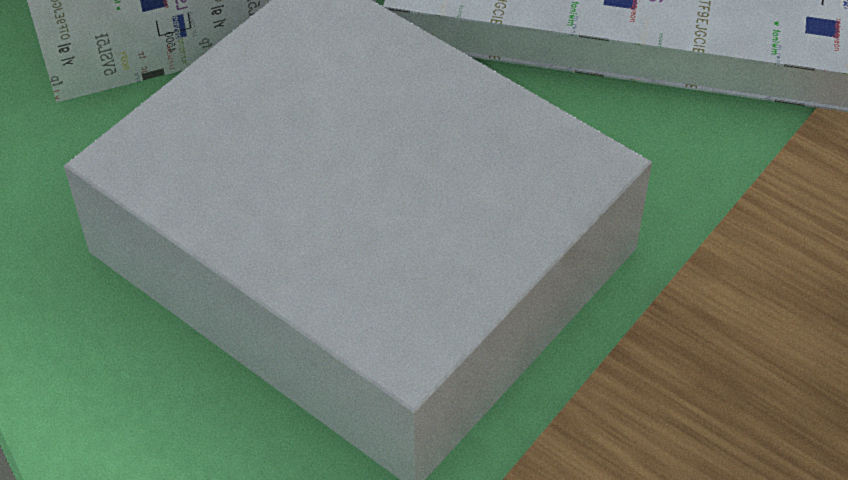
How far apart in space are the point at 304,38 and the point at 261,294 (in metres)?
0.110

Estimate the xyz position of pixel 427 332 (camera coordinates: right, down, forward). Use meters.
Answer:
(0.001, 0.028, 0.453)

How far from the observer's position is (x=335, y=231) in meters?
0.476

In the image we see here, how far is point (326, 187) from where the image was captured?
487 mm

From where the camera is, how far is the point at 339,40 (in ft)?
1.731

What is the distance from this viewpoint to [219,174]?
0.491 meters

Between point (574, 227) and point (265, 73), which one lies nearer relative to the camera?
point (574, 227)

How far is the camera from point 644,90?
1.901ft

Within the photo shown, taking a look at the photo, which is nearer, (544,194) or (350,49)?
(544,194)

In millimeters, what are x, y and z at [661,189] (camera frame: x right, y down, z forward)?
(87, -18, 549)

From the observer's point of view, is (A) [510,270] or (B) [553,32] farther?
(B) [553,32]

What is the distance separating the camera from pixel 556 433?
48.5 cm

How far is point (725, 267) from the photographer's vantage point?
1.725ft

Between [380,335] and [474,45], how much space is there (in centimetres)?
17.1

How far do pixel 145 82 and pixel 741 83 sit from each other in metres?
0.228

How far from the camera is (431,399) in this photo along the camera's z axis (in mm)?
443

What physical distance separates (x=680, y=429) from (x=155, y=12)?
0.244m

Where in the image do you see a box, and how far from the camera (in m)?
(362, 219), 0.479 m
